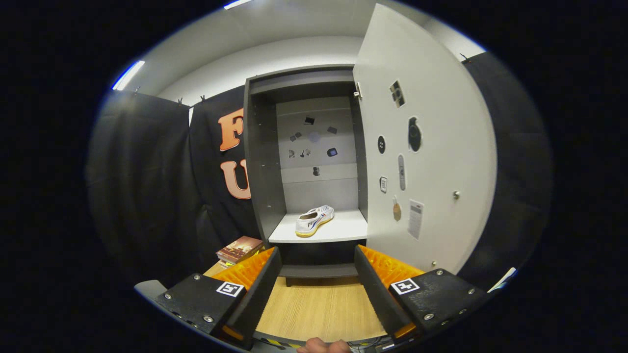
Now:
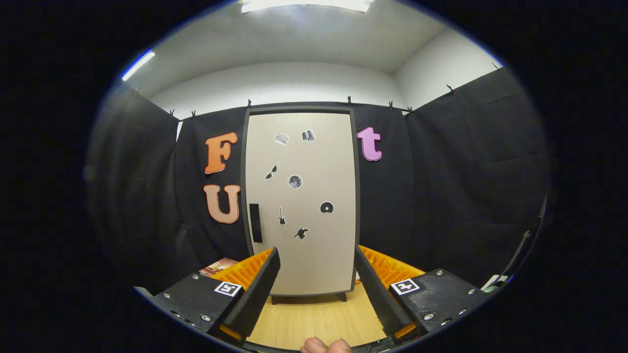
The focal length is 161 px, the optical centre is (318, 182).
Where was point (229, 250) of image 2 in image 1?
[249, 227]
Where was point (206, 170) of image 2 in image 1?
[221, 148]
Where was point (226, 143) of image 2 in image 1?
[239, 118]
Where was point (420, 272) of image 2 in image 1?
on the gripper
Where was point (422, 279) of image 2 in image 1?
on the gripper
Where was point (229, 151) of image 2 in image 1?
[243, 124]
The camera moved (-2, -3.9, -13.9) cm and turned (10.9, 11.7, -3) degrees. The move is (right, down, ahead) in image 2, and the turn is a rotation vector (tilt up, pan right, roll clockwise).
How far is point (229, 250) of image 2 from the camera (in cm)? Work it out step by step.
In image 1: (249, 227)
Lens distortion: too large to triangulate
Estimated depth ≈ 91.1 cm
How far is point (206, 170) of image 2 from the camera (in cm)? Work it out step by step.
In image 1: (221, 148)
Lens distortion: too large to triangulate
Estimated depth ≈ 95.3 cm
